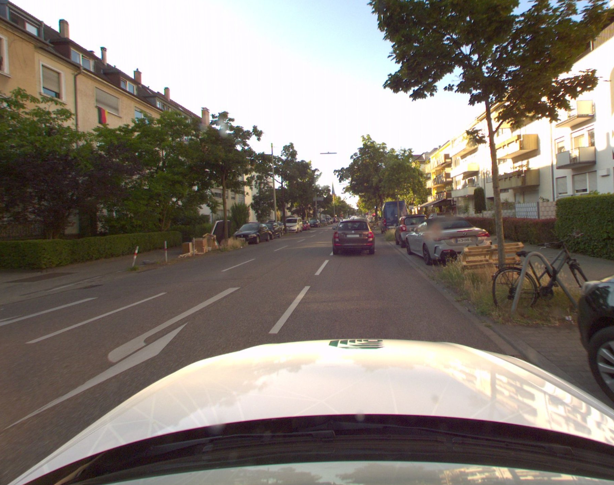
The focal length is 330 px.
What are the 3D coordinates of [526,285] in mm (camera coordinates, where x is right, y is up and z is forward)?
(3456, -672, 4812)

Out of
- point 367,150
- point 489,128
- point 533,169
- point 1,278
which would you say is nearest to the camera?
point 489,128

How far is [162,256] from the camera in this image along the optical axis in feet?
58.9

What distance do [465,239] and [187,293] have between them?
23.7ft

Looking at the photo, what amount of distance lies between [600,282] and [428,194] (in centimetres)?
6038

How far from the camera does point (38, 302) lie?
872 cm

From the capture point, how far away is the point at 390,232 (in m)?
20.4

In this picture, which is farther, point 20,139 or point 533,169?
point 533,169

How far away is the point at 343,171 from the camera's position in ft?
124

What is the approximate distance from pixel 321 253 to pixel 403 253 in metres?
3.44

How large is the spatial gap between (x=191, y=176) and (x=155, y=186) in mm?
2202

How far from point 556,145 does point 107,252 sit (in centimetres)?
2800

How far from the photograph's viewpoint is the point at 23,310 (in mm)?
7881

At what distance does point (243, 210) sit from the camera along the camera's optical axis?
32.6m

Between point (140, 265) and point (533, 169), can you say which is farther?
point (533, 169)

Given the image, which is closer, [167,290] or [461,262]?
[461,262]

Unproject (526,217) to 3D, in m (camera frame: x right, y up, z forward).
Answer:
(9.40, 1.00, 12.84)

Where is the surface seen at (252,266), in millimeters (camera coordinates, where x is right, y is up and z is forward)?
(-1714, -775, 11490)

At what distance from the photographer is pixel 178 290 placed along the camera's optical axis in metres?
8.24

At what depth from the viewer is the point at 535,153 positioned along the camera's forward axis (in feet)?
76.9

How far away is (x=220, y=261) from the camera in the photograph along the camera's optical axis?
1423 centimetres

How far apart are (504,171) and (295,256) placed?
2205 cm

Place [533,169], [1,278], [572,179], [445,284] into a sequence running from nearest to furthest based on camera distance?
[445,284] < [1,278] < [572,179] < [533,169]
